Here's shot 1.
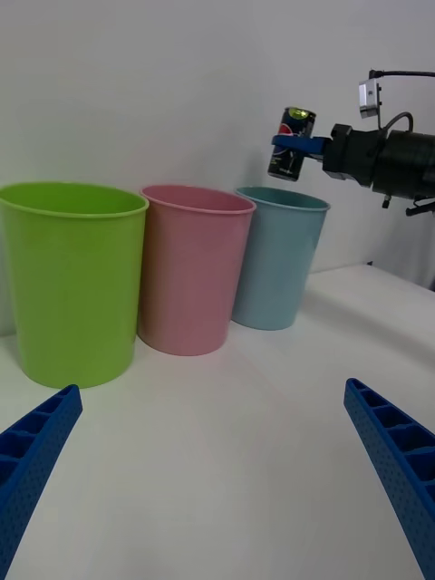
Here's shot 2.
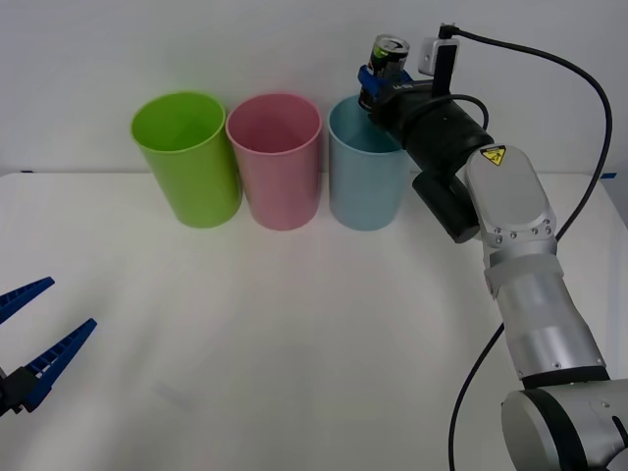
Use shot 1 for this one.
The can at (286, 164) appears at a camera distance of fifty-two centimetres.
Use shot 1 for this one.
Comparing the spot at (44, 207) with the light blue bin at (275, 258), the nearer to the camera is the spot at (44, 207).
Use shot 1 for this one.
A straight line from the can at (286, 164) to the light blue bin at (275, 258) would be fourteen centimetres long.
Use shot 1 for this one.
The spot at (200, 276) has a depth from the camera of forty-six centimetres.
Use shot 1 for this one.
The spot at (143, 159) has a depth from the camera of fifty-four centimetres.
